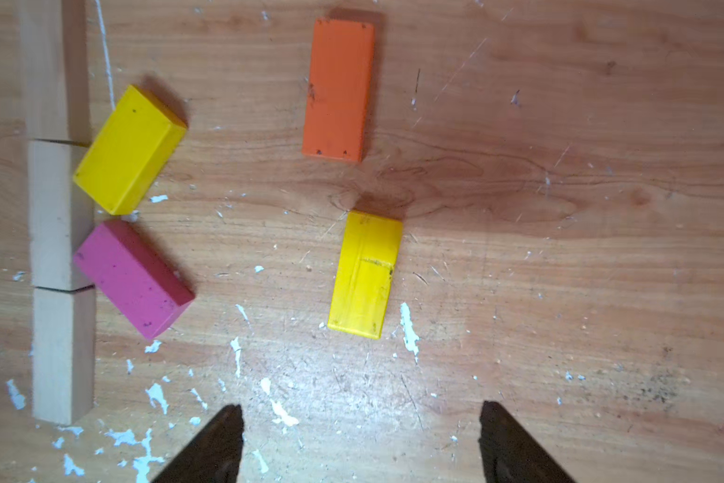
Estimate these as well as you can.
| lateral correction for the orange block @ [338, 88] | left |
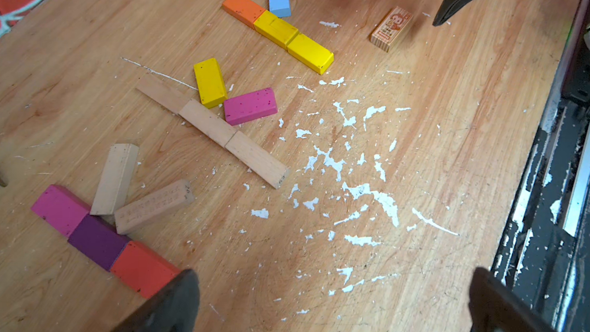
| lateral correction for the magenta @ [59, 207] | left |
